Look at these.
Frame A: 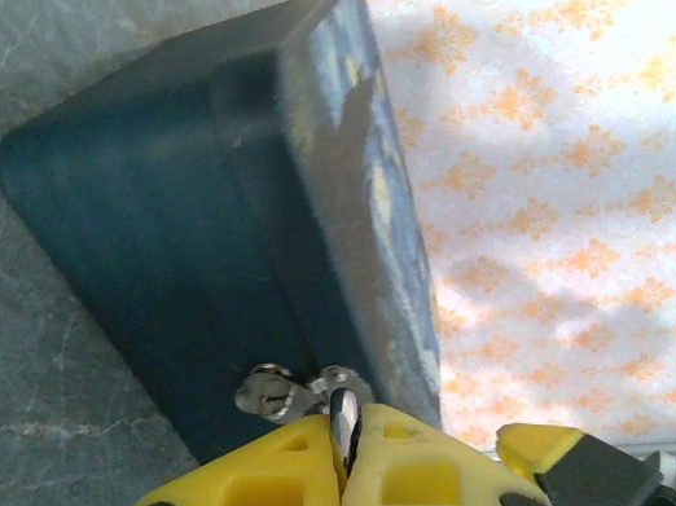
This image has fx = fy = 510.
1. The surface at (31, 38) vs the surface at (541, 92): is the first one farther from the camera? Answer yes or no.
no
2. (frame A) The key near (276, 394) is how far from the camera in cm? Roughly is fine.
It's roughly 14cm from the lens.
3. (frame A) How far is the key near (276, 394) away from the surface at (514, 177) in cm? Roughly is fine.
Approximately 45cm.
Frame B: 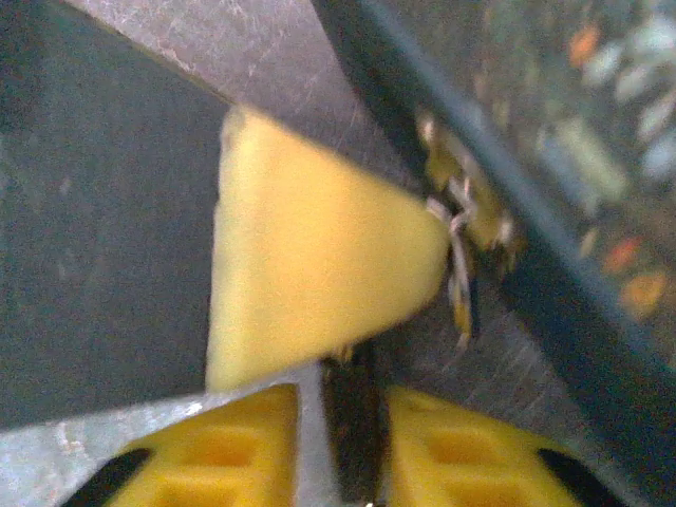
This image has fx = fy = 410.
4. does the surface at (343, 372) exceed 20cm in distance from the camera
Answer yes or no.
no
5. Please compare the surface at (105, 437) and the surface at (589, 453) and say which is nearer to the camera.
That's the surface at (589, 453).
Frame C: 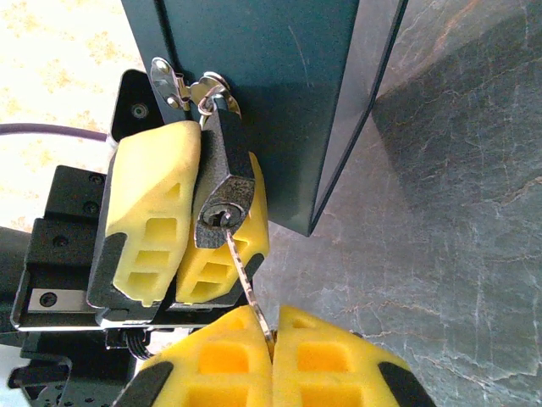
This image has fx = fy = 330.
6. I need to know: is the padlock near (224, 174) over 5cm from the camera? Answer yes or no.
yes
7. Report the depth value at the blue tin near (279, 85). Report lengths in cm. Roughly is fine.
10cm, roughly.
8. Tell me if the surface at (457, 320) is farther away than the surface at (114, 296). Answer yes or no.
yes
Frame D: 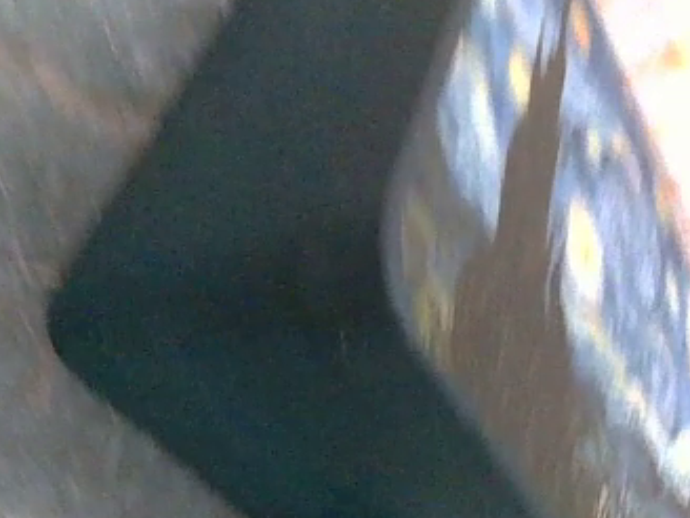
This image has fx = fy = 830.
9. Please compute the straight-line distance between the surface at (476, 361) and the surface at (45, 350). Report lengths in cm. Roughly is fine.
Close to 8cm.
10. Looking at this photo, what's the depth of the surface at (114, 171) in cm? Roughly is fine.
The camera is 17cm from the surface at (114, 171).
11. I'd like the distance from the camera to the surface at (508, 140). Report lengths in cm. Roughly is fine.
Its depth is about 15cm.
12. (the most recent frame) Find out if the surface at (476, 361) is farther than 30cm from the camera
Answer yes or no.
no
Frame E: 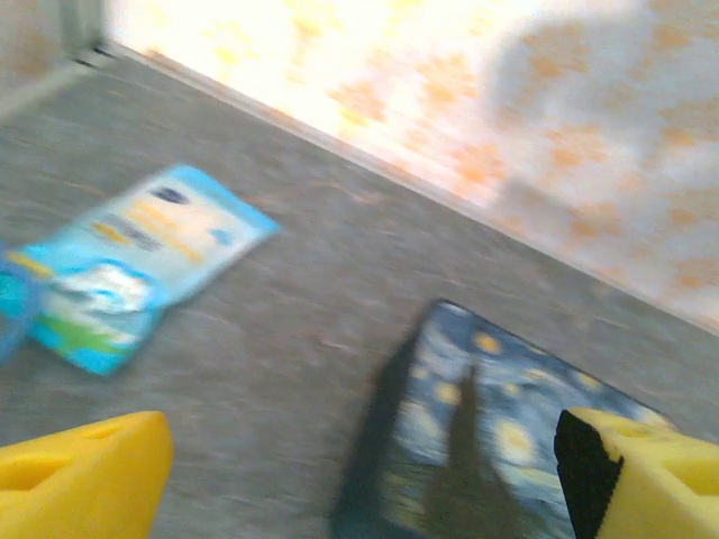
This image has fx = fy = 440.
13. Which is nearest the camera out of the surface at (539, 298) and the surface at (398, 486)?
Going with the surface at (398, 486).
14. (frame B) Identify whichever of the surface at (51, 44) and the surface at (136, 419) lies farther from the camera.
I think the surface at (136, 419).
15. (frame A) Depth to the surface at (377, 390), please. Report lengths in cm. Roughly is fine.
It's 13cm away.
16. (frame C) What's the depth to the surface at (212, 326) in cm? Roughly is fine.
Close to 8cm.
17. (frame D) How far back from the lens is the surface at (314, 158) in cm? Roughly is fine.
It's roughly 13cm from the lens.
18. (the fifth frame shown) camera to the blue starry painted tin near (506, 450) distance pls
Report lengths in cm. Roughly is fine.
The camera is 21cm from the blue starry painted tin near (506, 450).
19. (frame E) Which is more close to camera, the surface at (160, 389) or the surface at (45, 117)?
The surface at (160, 389), by the look of it.
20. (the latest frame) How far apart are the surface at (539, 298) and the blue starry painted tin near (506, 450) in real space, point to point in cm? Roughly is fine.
That's roughly 24cm.
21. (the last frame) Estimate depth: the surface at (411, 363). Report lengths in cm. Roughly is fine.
The camera is 23cm from the surface at (411, 363).
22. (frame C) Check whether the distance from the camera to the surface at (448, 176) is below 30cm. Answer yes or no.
yes
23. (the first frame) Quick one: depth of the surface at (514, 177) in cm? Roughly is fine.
Roughly 53cm from the viewpoint.
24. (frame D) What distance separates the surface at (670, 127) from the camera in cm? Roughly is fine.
About 65cm.
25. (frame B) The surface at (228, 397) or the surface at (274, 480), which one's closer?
It looks like the surface at (274, 480) is nearer.
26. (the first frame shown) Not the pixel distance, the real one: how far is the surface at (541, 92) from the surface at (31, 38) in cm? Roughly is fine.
I'd say 44cm.
